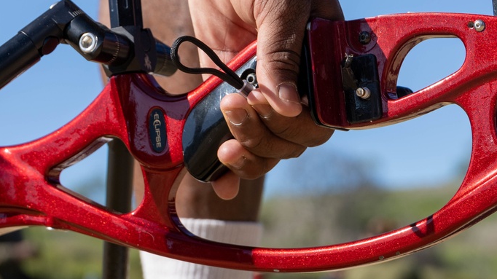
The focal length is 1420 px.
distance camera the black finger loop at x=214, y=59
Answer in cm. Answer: 90.1 cm.
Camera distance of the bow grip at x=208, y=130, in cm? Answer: 93.1 cm.
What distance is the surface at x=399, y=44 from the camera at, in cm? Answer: 88.0 cm.
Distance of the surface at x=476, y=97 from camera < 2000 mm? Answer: Yes.
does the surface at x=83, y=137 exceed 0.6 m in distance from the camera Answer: Yes.
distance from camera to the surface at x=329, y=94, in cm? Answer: 89.4 cm.
